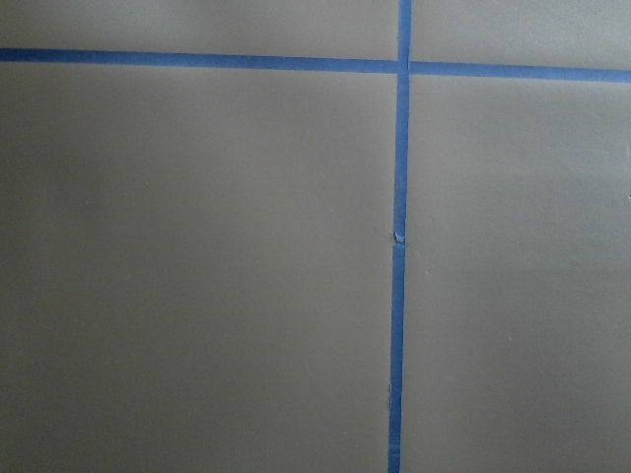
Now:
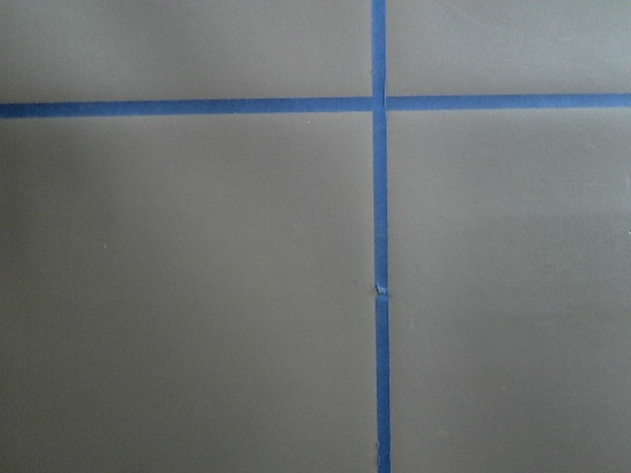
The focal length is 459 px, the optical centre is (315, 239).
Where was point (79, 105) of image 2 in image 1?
[132, 55]
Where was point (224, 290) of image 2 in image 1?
[253, 231]
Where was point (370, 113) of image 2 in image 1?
[395, 76]
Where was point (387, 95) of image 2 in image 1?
[411, 60]
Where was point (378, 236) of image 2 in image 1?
[398, 188]
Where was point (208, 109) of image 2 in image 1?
[249, 64]
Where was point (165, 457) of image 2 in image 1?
[188, 389]
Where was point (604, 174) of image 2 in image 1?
[606, 142]
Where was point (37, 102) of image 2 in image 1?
[95, 50]
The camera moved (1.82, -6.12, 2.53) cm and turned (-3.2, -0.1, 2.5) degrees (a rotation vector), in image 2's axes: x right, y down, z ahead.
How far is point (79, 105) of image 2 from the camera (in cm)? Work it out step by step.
Match in image 1: (132, 55)
Lens distortion: small
Corrected for the turn = (132, 55) rotated by (3.2, 0.1, -2.5) degrees = (120, 33)
Parallax in y = 33 - 105 = -72 px
Pixels from centre = 33 - 239 = -206 px
Depth = (focal length * move down - pixels from centre * move ahead) / parallax = (459 * (-6.12) - (-206) * 2.53) / (-72) = (-2809.08 - (-521.18)) / (-72) = -2287.9 / (-72) = 31.8 cm
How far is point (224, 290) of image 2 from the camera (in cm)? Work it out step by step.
Match in image 1: (253, 231)
Lens distortion: small
Corrected for the turn = (253, 231) rotated by (3.2, 0.1, -2.5) degrees = (253, 208)
Parallax in y = 208 - 290 = -82 px
Pixels from centre = 208 - 239 = -31 px
Depth = (focal length * move down - pixels from centre * move ahead) / parallax = (459 * (-6.12) - (-31) * 2.53) / (-82) = (-2809.08 - (-78.43)) / (-82) = -2730.65 / (-82) = 33.3 cm
